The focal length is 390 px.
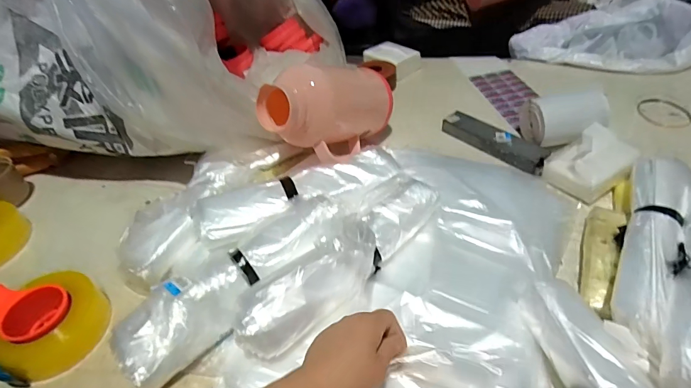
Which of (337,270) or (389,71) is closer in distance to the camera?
(337,270)

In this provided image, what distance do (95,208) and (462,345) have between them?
636 millimetres

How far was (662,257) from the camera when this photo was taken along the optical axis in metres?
0.441

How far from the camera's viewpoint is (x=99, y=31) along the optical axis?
1.952ft

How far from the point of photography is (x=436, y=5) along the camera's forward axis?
1179 mm

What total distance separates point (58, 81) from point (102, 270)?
0.324 meters

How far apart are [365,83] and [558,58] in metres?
0.525

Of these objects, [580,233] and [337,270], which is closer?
[337,270]

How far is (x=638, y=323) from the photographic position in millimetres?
396

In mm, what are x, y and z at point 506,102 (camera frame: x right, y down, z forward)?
(337, -192, 824)

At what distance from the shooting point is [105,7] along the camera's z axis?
1.880 feet

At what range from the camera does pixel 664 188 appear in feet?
1.728

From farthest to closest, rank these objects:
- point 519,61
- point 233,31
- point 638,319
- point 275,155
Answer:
point 233,31
point 519,61
point 275,155
point 638,319

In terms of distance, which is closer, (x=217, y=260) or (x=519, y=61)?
(x=217, y=260)

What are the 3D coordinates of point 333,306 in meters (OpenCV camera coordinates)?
(-0.014, 0.136, 0.476)

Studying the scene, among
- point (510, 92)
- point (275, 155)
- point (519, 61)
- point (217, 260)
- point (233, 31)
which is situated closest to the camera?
point (217, 260)

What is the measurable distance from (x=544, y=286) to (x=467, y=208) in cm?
15.3

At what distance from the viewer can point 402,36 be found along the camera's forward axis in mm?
1237

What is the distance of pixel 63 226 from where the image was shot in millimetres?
664

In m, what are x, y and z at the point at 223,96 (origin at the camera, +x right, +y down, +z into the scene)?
(-0.197, -0.157, 0.634)

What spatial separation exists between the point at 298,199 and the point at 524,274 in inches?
12.35

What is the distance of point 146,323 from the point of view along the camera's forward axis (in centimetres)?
44.9

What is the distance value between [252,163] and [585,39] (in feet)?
3.097
